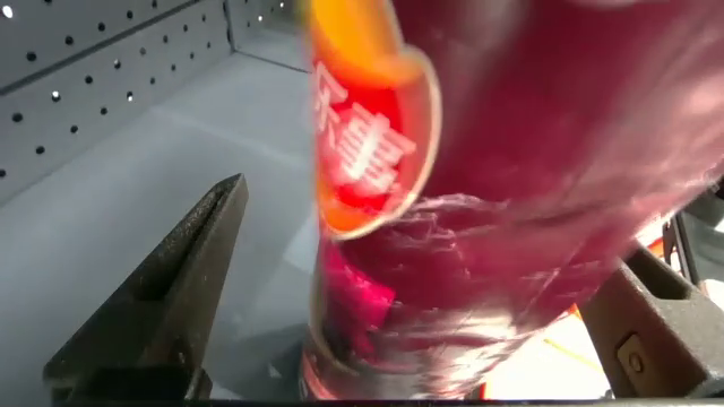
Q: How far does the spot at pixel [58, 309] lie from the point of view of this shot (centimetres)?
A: 17.0
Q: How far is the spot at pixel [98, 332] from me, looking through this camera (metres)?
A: 0.069
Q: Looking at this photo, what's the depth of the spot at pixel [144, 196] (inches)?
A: 8.7
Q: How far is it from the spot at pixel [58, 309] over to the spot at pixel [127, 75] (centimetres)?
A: 18.0
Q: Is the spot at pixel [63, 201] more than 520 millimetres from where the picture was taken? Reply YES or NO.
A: NO.
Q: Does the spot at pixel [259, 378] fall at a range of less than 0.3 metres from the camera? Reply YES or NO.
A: YES.
